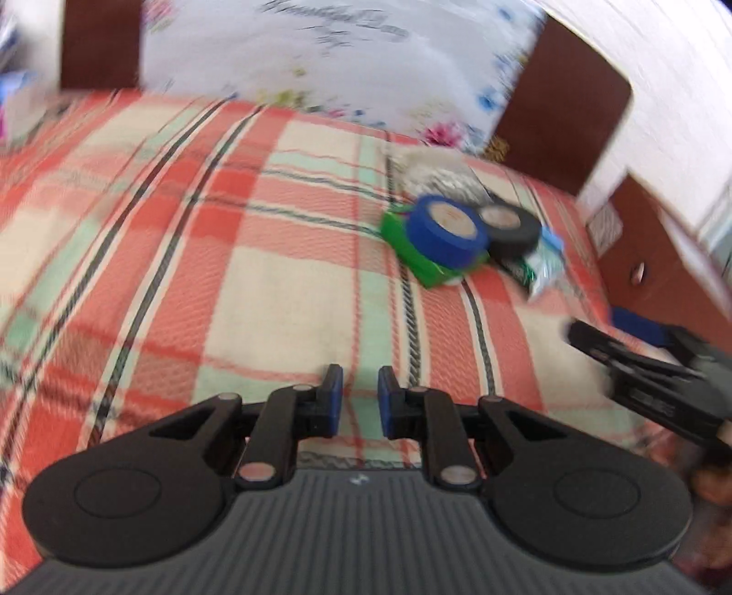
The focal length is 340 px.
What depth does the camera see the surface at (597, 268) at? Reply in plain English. The depth at the surface at (597, 268) is 329 mm.
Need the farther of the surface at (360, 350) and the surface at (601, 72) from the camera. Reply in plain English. Between the surface at (360, 350) and the surface at (601, 72), the object deeper in the scene is the surface at (601, 72).
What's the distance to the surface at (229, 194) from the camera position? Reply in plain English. In this image, the depth of the surface at (229, 194) is roughly 224 mm.
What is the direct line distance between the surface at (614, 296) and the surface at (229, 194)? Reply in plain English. The estimated distance from the surface at (229, 194) to the surface at (614, 296) is 376 mm.
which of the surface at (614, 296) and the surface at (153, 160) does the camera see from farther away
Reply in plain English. Checking the surface at (614, 296) against the surface at (153, 160), the farther from the camera turns out to be the surface at (614, 296).
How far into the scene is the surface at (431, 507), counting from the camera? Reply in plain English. By my estimate, the surface at (431, 507) is 52 mm from the camera.
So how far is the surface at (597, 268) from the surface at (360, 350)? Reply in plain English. The actual distance between the surface at (597, 268) and the surface at (360, 350) is close to 326 mm.
